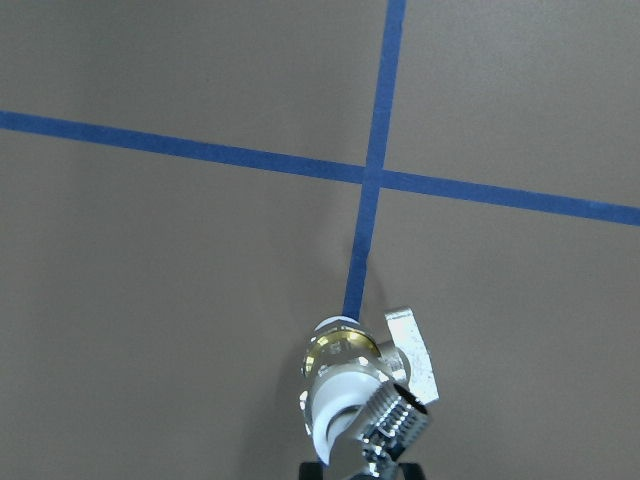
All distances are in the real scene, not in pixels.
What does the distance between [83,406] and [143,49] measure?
20.4cm

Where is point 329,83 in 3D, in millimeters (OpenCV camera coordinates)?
(5, -85, 252)

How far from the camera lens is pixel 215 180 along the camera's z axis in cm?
25.6

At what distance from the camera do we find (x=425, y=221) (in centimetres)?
25.6

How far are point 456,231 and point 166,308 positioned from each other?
168 mm

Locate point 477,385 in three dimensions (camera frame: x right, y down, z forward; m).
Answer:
(0.089, 0.084, 0.262)

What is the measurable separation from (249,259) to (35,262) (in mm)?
121

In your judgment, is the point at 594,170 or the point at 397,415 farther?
the point at 594,170

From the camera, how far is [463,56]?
0.25m

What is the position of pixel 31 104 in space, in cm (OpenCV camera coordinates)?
(-15.9, -7.4, 25.3)

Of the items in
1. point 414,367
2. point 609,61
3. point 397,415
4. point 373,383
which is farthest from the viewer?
point 609,61

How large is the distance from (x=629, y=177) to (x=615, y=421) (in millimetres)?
139

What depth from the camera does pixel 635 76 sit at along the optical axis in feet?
0.82

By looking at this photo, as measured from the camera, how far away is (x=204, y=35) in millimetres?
250

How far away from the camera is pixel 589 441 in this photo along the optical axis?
0.26 m

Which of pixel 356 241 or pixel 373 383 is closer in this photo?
pixel 373 383

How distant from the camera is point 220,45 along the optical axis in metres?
0.25

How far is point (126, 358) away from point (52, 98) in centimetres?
15.0

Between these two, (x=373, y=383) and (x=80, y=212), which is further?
(x=80, y=212)

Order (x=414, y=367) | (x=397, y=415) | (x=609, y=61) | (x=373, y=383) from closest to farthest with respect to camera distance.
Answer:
(x=397, y=415), (x=373, y=383), (x=414, y=367), (x=609, y=61)

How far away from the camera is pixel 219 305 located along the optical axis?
26.0cm

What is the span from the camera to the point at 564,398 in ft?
0.86

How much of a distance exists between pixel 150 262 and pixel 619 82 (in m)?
0.28
